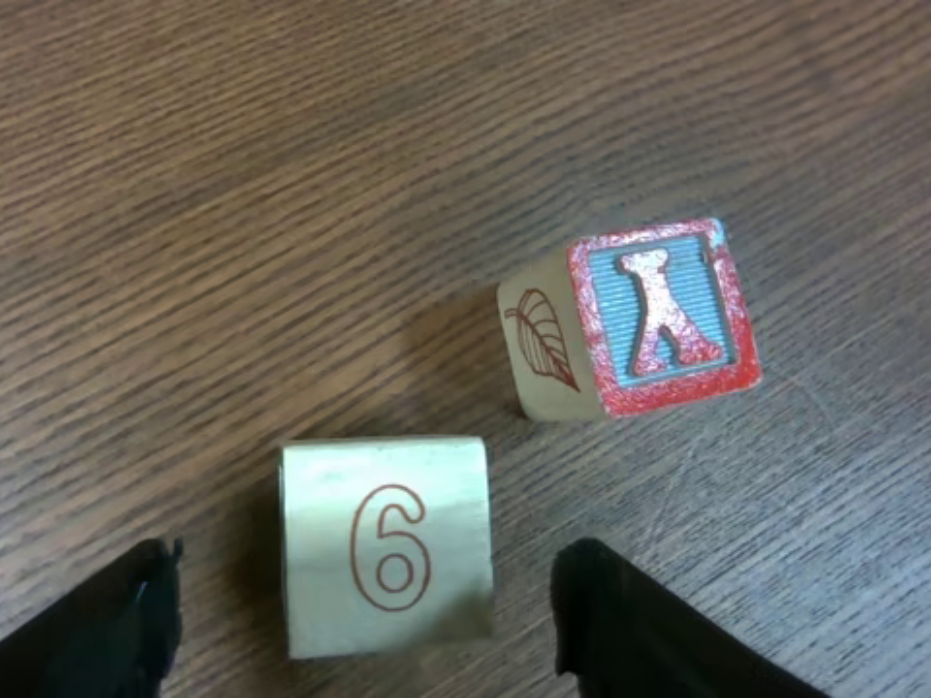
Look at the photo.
Edge to edge, the pale picture cube at pixel <386, 541> spans 3cm.
Relative to the camera, the pale picture cube at pixel <386, 541> sits at a depth of 9cm.
